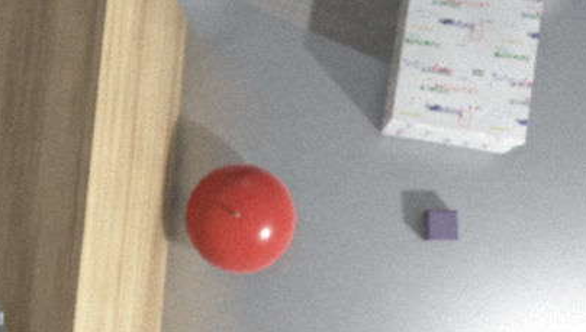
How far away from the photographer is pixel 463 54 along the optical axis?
60.8cm

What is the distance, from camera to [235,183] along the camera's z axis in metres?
0.590

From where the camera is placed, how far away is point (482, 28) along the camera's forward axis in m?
0.610

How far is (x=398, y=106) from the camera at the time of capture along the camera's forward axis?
0.603 metres

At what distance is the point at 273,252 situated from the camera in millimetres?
598

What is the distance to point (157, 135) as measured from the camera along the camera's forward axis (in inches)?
22.37

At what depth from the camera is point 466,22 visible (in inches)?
24.04
